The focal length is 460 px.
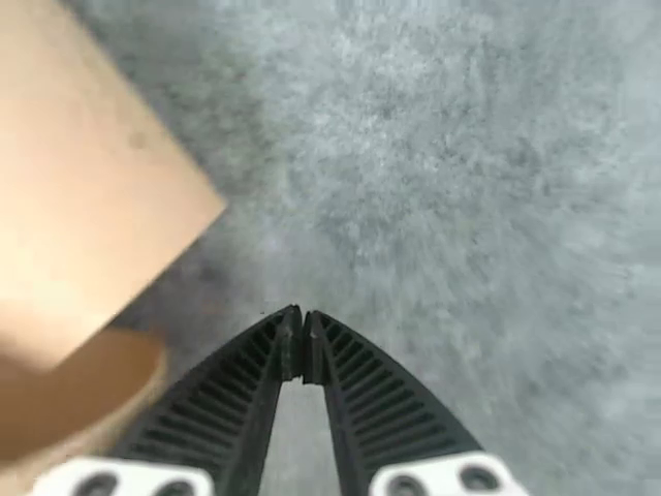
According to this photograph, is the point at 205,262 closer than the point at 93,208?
No

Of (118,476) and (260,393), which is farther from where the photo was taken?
(260,393)

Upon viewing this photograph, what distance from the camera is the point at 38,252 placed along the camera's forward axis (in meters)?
0.076

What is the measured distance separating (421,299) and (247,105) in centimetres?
7.4

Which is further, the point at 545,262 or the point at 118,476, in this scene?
the point at 545,262

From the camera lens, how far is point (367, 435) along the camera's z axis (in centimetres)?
8.5

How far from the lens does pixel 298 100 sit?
5.09 inches

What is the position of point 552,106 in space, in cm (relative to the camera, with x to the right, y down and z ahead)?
(6.2, -4.2, 13.7)

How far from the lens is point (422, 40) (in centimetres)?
13.1

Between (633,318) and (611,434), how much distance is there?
1.52 inches

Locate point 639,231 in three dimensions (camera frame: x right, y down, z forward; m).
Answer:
(0.092, -0.005, 0.144)

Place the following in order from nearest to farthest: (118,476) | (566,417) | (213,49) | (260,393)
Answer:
(118,476) < (260,393) < (213,49) < (566,417)

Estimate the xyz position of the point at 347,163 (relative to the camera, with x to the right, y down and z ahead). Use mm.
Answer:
(2, -24, 132)

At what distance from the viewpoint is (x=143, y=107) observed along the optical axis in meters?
0.092

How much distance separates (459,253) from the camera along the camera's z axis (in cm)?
13.9

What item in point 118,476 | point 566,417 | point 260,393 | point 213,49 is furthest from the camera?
point 566,417

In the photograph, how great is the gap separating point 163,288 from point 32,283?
0.054m

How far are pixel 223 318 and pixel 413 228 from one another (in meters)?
0.061

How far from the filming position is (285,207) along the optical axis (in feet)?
0.432

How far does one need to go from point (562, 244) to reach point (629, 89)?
5.0 cm

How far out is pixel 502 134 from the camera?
0.447 feet

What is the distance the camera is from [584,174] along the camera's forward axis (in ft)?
0.460

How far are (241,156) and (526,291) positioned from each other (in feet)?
0.306
